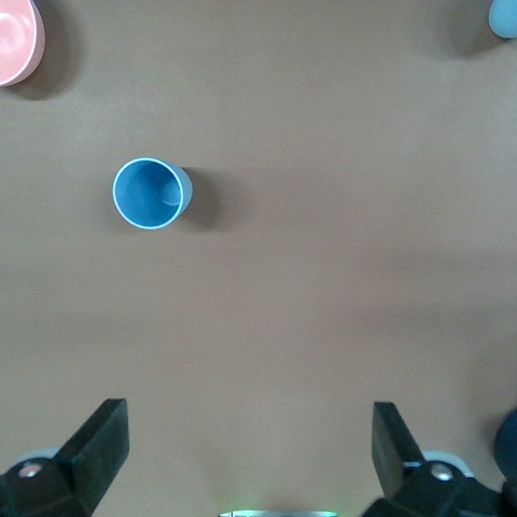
Prompt: TCP to the blue cup at (153, 189), side/vertical/depth components?
Response: left by 15.5 centimeters, up by 10.8 centimeters and forward by 40.3 centimeters

